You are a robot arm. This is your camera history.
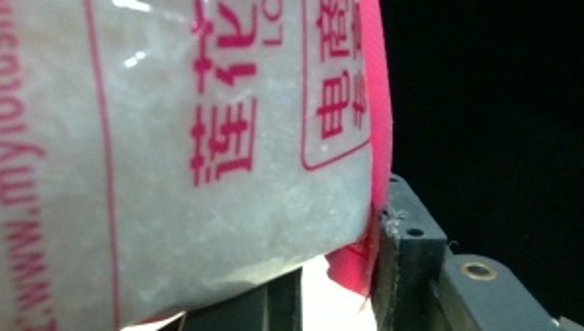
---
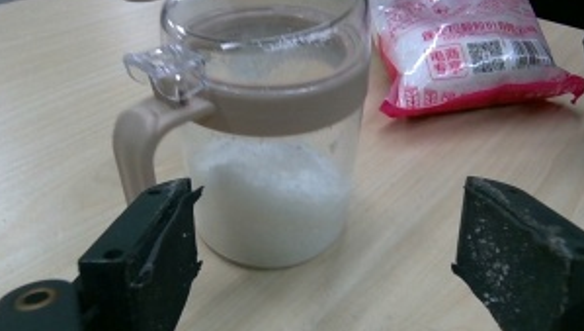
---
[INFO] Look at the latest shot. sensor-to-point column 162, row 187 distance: 9.2 centimeters
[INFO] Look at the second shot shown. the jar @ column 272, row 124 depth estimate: 14.0 centimeters
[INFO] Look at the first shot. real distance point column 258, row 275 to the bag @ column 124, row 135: 3.1 centimeters
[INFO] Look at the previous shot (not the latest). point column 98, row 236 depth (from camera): 4.8 centimeters
